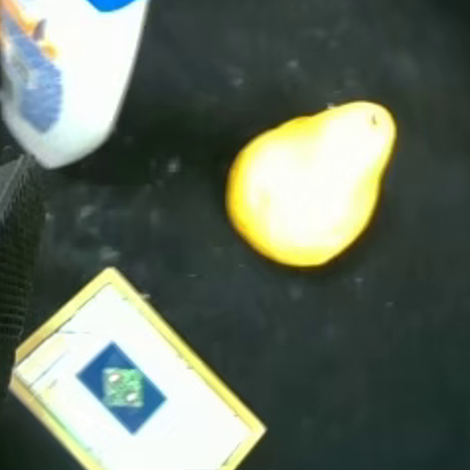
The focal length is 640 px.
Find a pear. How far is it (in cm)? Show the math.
Position in the image: (307, 170)
Opposite edges: (282, 261), (325, 111)
Size in pixels = sqrt((325 - 282)**2 + (261 - 111)**2) = 156 px
True size ~ 7.2 cm
Distance = focal length * true size / size in pixels = 640 * 7.2 / 156 = 29.5 cm
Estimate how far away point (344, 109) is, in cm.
27.6
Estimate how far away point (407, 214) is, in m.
0.352
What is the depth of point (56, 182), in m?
0.299
